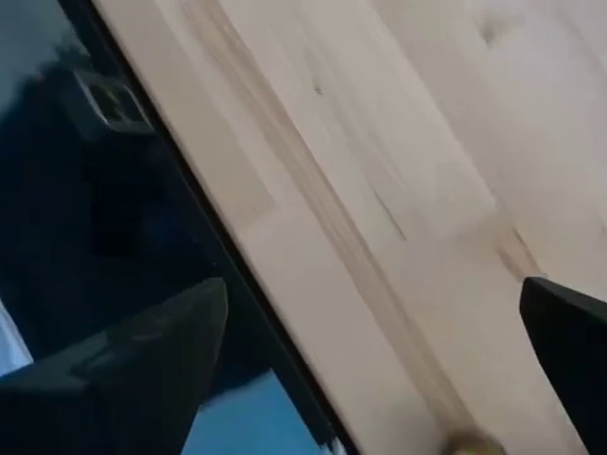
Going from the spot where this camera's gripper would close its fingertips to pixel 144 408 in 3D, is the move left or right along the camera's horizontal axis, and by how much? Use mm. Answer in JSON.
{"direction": "left", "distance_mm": 47}

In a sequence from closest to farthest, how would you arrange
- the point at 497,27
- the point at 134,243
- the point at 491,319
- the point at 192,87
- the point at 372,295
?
1. the point at 497,27
2. the point at 491,319
3. the point at 372,295
4. the point at 192,87
5. the point at 134,243

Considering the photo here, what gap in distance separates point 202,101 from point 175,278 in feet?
0.492

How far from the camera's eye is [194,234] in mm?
348

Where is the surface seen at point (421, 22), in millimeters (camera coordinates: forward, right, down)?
(269, 80, -139)

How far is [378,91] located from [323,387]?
232 mm

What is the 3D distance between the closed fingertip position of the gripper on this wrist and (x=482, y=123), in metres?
0.203

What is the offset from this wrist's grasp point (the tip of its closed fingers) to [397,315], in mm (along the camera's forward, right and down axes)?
(190, 50, 46)

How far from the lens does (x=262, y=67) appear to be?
1.033 ft

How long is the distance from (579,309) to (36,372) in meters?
0.103

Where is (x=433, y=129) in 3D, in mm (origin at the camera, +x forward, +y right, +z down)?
(274, 89, -67)

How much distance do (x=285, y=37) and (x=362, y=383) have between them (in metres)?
0.269

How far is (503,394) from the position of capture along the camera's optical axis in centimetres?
27.5

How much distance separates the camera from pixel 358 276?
0.306 meters

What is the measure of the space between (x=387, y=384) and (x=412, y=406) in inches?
0.95

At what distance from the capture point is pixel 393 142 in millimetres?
285

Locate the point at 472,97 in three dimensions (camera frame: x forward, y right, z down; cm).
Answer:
(26.2, 11.2, -8.6)

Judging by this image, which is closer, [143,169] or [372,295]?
[372,295]

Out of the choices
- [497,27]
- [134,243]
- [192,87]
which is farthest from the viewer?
[134,243]

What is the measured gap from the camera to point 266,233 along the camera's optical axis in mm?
330

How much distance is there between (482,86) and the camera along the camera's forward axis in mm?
259

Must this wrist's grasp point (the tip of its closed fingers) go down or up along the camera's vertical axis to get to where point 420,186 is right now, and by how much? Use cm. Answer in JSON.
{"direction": "up", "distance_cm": 4.8}

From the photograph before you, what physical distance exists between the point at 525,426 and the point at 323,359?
0.153 meters

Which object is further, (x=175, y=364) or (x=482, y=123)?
(x=482, y=123)

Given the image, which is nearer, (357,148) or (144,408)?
(144,408)

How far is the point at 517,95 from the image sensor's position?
252 mm

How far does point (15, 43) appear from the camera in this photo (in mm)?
393
